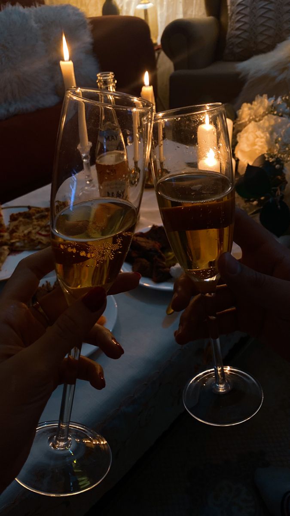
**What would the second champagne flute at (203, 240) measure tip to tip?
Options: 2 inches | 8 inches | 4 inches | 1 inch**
8 inches

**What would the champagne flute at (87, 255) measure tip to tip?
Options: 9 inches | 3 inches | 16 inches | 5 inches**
9 inches

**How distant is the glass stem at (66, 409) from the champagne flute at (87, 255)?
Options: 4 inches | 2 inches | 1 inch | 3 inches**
4 inches

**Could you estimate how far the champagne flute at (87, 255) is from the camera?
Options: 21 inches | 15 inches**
15 inches

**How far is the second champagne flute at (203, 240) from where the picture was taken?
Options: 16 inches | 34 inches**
16 inches

